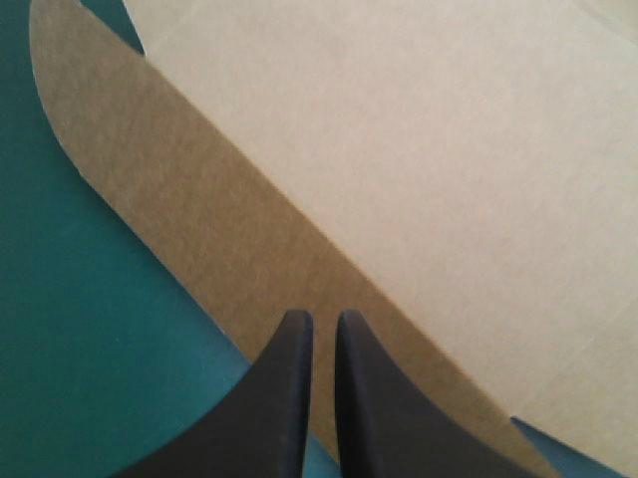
<question>Quick one: depth of the point at (242, 440)? Measure in cm. Round it. Reply in plain English.</question>
<answer>Depth: 7 centimetres.</answer>
<question>Please report the distance between the lens and the point at (430, 409). Measure in cm. Round it. Reply in plain English.</question>
<answer>8 centimetres.</answer>
<question>How far is it from the point at (410, 441) over to the point at (265, 353)? Measure in cm. Round it. Reply in plain English.</question>
<answer>About 4 centimetres apart.</answer>
<question>Please tell me the depth of the point at (410, 441) as seen from the camera. Measure in cm. Round it. Reply in plain English.</question>
<answer>7 centimetres, roughly.</answer>
<question>How much distance separates the camera from the point at (351, 398)? Measure in cm. Round it. Reply in plain English.</question>
<answer>Maybe 9 centimetres.</answer>
<question>Range to the point at (266, 400)? Measure in cm. Round it. Reply in plain English.</question>
<answer>Looks like 8 centimetres.</answer>
<question>Estimate the camera's range to the point at (265, 353). Measure in cm. Round it. Reply in plain English.</question>
<answer>The depth is 9 centimetres.</answer>
<question>I want to know how far the point at (288, 358) is from the camera. Measure in cm. Round it. Reply in plain English.</question>
<answer>Maybe 9 centimetres.</answer>
